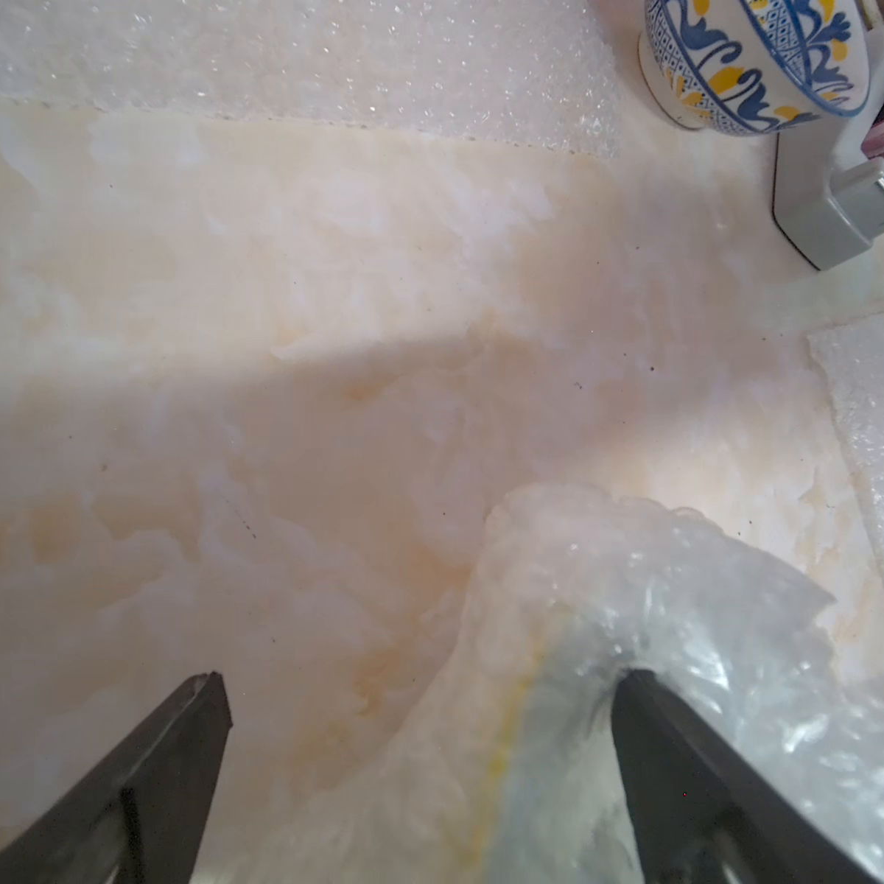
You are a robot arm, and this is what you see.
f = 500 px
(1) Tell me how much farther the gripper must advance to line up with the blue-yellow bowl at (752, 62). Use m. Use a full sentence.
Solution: The forward offset of the blue-yellow bowl at (752, 62) from the gripper's fingertips along the gripper's axis is 0.163 m.
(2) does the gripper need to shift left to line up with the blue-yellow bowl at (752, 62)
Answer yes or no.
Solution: no
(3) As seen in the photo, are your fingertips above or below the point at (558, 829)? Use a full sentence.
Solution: The fingertips appear above the point at (558, 829) in the photo.
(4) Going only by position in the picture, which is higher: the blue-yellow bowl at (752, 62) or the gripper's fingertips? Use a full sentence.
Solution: The blue-yellow bowl at (752, 62) is higher in the picture.
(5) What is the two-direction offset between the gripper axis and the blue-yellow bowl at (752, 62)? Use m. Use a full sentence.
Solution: The in-plane displacement from the gripper axis to the blue-yellow bowl at (752, 62) amounts to 0.128 m to the right and 0.120 m up.
